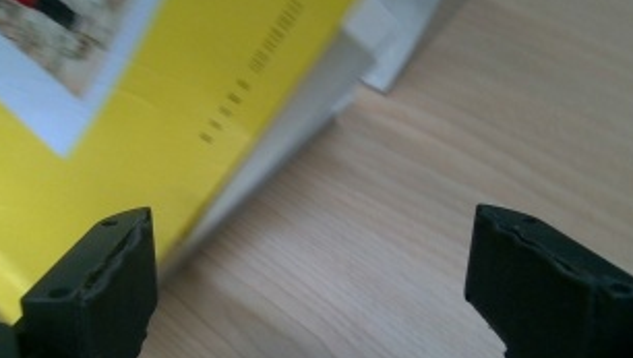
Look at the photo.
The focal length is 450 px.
Estimate the real-world distance between the surface at (185, 330) and the surface at (154, 27). Use millimetres. A rough figure will do. Tell me briefly. Approximately 87 mm.
Give me the range from the camera to the yellow book at (42, 139). Use millimetres. A rough figure will do. Tell me briefly. Around 117 mm.
Any idea how far the yellow book at (42, 139) is from the surface at (25, 253) in millimetres? A rough figure will do. Answer in a sentence. I get 31 mm.
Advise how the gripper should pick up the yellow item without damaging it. Grip it gently by its edge, closing the jaws across its thickness so the cover isn't bent or scratched.
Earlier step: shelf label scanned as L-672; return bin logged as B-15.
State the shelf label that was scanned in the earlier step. The shelf label scanned earlier was L-672.
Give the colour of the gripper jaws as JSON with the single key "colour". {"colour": "black"}
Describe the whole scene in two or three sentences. A yellow, book-like item with a picture on its cover lies at the upper left of a light wood-grain surface, with something pale next to it at the top. Two dark gripper jaws stand open at the lower left and lower right. The image is somewhat blurry.
